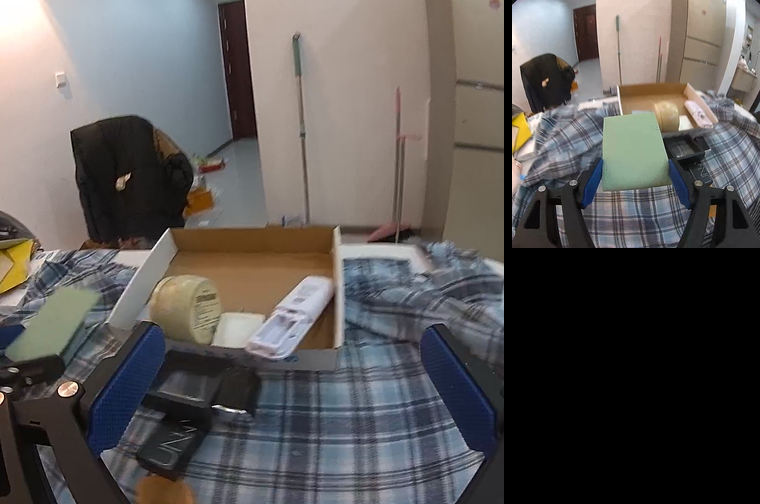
What's the camera depth reading for the black case near column 169, row 446? (in millimeters) 188 mm.
What's the camera depth reading for the plaid cloth near column 341, row 440? (in millimeters) 200 mm.
What's the camera depth reading for the black tray near column 192, row 386? (in millimeters) 268 mm.
What's the camera depth reading for the white remote near column 296, row 318? (in millimeters) 270 mm.
